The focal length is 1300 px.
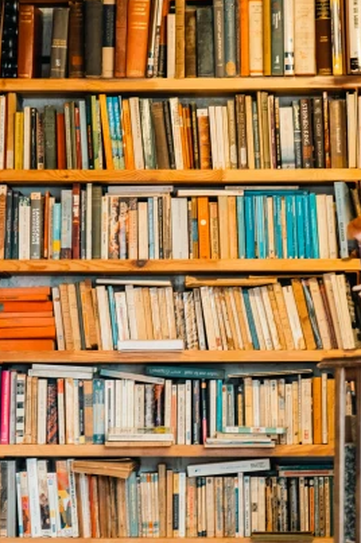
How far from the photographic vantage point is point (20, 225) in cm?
506

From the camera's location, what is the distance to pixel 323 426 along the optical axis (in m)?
4.86

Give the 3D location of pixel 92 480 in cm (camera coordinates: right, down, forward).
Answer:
(-33, 79, 488)

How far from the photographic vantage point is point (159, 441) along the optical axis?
4.82 m

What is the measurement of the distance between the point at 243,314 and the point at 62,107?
1.12 metres

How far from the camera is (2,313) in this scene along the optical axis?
16.5 feet

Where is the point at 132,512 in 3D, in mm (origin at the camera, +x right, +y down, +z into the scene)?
(-180, 906, 4864)

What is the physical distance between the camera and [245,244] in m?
5.03

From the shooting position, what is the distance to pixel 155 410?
4949 millimetres

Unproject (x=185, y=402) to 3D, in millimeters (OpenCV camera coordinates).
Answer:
(18, 494, 4911)

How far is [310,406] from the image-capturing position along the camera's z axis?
193 inches

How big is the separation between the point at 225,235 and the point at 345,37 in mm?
887

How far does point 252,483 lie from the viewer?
4.85m

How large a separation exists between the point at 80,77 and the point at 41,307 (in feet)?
2.97

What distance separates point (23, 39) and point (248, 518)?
6.72ft

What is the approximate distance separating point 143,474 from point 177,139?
130cm

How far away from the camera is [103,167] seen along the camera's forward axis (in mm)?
5089

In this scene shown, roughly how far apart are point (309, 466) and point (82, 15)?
6.41 ft
